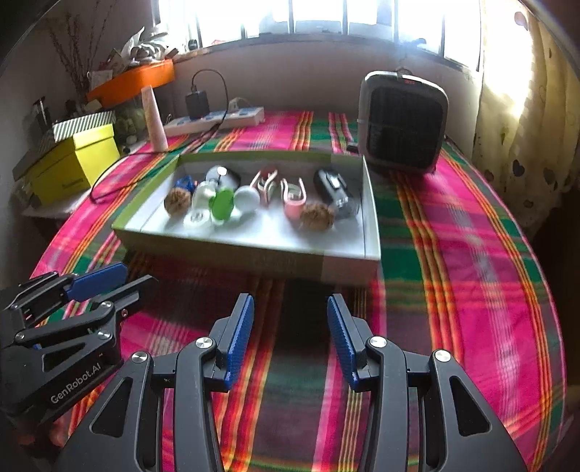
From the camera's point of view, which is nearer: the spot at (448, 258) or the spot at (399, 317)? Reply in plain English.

Comparing the spot at (448, 258) and the spot at (399, 317), the smaller distance from the camera belongs to the spot at (399, 317).

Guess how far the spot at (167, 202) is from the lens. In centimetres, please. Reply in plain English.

In camera coordinates, the spot at (167, 202) has a depth of 20.9 cm.

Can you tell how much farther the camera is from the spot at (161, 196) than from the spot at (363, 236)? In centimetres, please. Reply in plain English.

From the camera, the spot at (161, 196) is more distant than the spot at (363, 236) by 5.0 cm.

